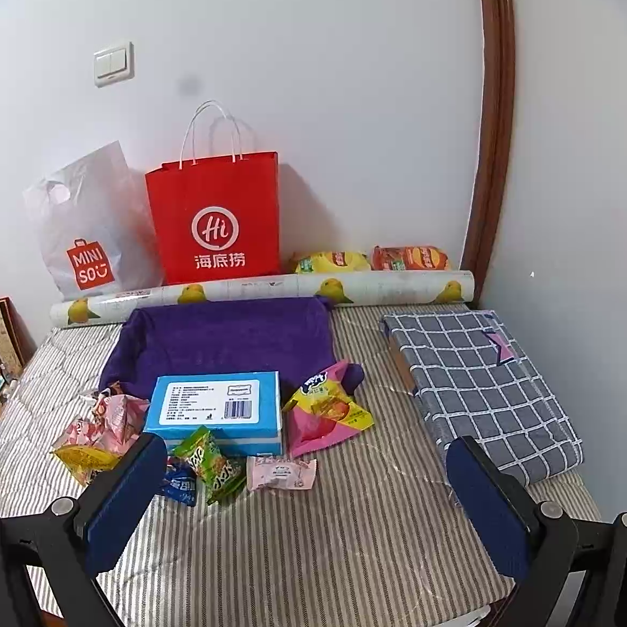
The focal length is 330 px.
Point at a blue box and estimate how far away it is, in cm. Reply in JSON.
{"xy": [214, 412], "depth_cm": 35.2}
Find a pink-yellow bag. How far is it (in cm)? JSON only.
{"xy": [322, 409], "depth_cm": 37.8}
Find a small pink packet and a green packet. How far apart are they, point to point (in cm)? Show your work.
Small pink packet: pixel (281, 473), depth: about 33.3 cm
Green packet: pixel (211, 462), depth: about 31.4 cm
Gap in the image plane: about 7.2 cm
Depth gap = 33.3 - 31.4 = 1.9 cm
Distance = sqrt(gap in the image plane^2 + depth gap^2) = sqrt(7.2^2 + 1.9^2) = 7.4 cm
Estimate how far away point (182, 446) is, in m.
0.34
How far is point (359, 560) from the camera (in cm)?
27.6
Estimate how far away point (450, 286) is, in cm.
60.5
